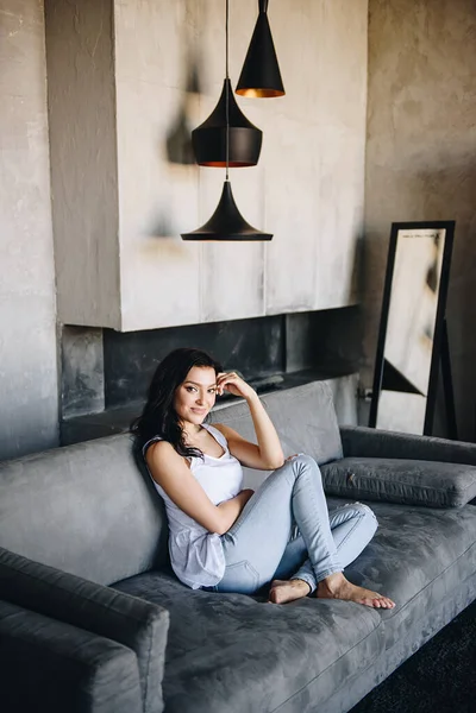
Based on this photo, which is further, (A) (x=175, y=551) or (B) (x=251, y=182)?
(B) (x=251, y=182)

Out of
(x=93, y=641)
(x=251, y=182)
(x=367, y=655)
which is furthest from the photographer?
(x=251, y=182)

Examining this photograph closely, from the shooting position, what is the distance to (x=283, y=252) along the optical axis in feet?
14.5

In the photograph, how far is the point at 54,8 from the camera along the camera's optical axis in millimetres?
3408

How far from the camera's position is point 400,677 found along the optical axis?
8.00ft

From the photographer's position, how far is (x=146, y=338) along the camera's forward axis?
4.13 meters

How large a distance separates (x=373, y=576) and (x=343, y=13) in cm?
359

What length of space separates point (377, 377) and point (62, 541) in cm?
288

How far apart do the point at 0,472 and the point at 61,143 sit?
1.86 metres

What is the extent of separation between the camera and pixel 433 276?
14.8ft

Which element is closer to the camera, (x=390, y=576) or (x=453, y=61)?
(x=390, y=576)

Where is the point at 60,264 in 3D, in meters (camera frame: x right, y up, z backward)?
(-0.80, 0.41, -3.57)

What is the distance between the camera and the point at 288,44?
4.31 meters

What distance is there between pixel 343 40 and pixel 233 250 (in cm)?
162

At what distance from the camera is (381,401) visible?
4.69 metres

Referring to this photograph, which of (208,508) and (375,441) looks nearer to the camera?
(208,508)

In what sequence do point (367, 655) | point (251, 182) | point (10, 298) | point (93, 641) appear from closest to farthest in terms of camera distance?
point (93, 641) → point (367, 655) → point (10, 298) → point (251, 182)

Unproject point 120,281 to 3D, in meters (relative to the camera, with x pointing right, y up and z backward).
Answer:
(-0.50, 0.32, -3.41)

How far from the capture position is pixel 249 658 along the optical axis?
1825 mm

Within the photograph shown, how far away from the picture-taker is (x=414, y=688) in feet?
7.79

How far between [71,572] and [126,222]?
1.72 metres

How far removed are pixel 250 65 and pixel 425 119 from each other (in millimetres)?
1717

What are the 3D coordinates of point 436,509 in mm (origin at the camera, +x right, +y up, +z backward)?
(734, -567, -2947)
